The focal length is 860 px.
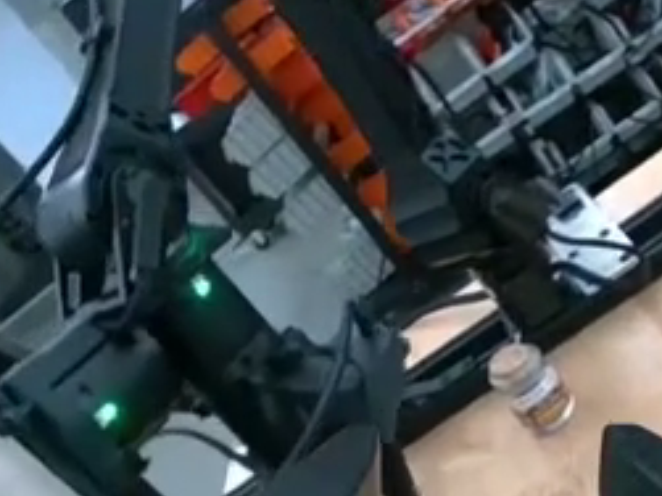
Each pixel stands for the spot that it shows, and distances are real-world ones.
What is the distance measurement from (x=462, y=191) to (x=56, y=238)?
10.94 inches

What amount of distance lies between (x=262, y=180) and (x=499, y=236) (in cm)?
217.7

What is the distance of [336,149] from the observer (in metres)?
2.671

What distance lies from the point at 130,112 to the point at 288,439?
0.188 metres

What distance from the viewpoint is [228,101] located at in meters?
2.857

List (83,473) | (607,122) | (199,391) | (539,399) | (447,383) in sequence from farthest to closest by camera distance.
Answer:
(607,122), (447,383), (539,399), (199,391), (83,473)

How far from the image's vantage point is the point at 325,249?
9.418ft

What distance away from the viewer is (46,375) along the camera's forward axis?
1.308 ft

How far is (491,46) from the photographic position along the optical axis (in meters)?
2.219

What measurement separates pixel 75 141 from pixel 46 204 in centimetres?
3.5

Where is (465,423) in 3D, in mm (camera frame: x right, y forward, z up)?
(104, 643, -135)

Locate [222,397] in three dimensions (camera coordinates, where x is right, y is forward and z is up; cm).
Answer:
(-5.6, 44.9, -7.9)

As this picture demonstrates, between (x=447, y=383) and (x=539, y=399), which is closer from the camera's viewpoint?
(x=539, y=399)

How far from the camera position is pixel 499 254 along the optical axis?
2.037 ft

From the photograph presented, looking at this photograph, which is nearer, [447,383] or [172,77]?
[172,77]

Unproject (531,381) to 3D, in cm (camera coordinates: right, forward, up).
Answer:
(13.4, 55.4, -8.9)

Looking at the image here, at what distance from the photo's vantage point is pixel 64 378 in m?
0.400

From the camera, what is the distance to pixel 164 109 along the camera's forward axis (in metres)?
0.462

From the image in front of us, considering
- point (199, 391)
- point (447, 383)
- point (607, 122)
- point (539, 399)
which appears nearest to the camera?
point (199, 391)

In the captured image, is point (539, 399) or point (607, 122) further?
point (607, 122)

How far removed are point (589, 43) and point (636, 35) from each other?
0.396 ft

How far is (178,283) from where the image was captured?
1.446 ft

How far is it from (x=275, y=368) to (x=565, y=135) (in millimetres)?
1911
